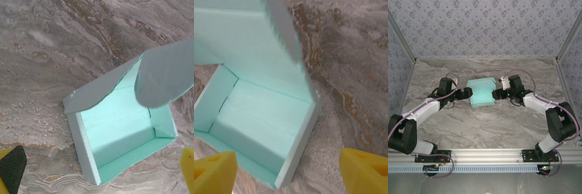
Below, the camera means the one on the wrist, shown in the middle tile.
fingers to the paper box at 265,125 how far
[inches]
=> 4.9 inches
